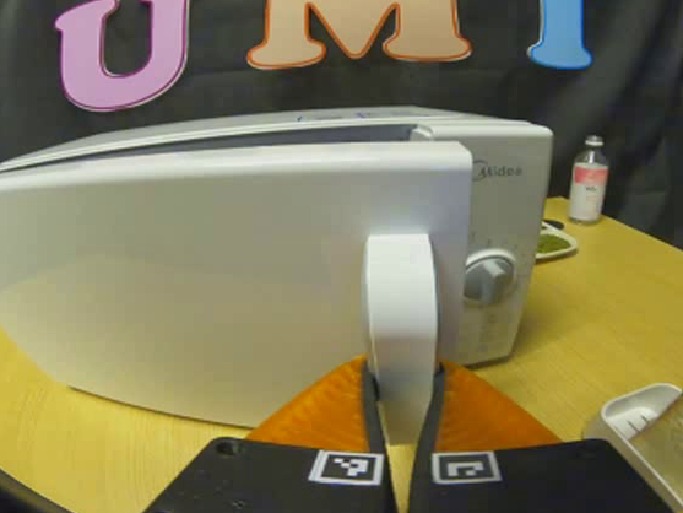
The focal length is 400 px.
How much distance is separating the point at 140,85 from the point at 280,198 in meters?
0.585

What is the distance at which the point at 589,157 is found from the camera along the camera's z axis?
0.562 m

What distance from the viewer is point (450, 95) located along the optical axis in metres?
0.577

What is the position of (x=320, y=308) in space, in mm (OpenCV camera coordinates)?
(-9, 26, 169)

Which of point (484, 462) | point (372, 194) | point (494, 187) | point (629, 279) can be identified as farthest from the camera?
point (629, 279)

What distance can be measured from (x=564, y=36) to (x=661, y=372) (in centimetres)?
62.9

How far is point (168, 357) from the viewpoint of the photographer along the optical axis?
201 millimetres

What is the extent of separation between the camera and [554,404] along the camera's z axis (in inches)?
10.32

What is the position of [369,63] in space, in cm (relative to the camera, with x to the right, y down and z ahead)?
(3.5, -35.2, 56.1)

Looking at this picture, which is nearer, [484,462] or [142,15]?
[484,462]

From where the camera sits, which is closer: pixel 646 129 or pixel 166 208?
pixel 166 208

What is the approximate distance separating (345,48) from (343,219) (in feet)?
1.764

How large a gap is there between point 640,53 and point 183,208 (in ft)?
2.654

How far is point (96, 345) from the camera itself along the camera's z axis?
0.205 meters

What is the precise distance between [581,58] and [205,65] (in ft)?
2.172

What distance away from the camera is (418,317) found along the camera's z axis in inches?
4.76

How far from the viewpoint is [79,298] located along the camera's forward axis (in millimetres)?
183

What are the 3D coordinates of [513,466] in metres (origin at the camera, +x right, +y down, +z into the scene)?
(0.034, 0.053, 0.068)

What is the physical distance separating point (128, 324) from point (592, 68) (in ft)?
2.596

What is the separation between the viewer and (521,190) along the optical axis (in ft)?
0.716

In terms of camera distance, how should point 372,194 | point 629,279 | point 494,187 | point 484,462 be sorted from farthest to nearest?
point 629,279, point 494,187, point 372,194, point 484,462

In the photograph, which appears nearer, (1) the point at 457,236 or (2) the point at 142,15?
(1) the point at 457,236

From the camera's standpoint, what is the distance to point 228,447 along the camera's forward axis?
0.083m
